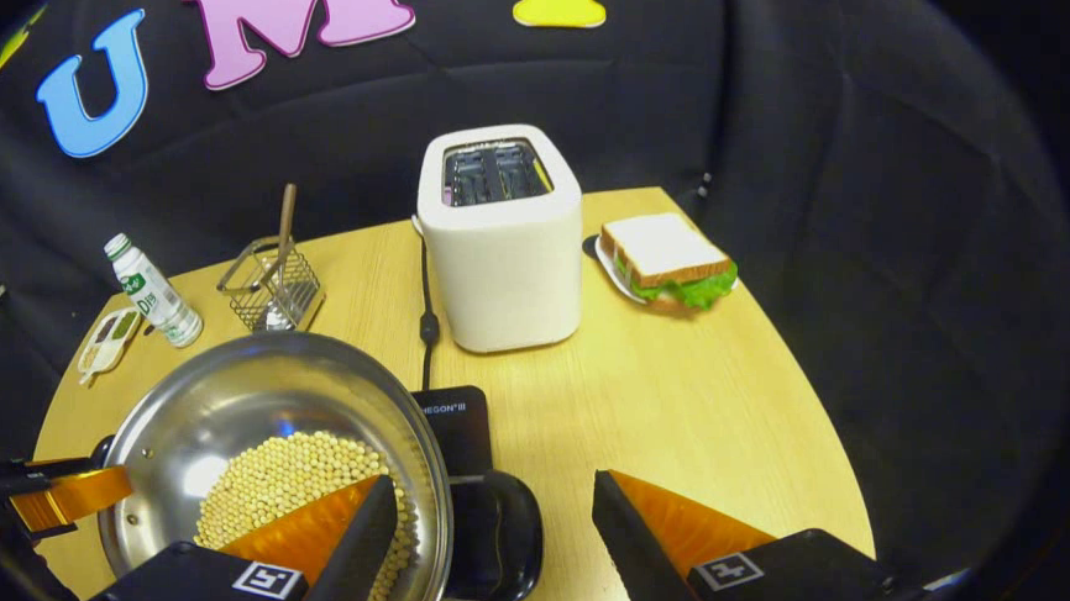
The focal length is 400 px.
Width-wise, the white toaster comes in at 11 cm.
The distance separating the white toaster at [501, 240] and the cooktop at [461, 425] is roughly 15 cm.
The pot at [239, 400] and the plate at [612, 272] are 38 cm apart.
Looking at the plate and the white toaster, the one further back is the plate.
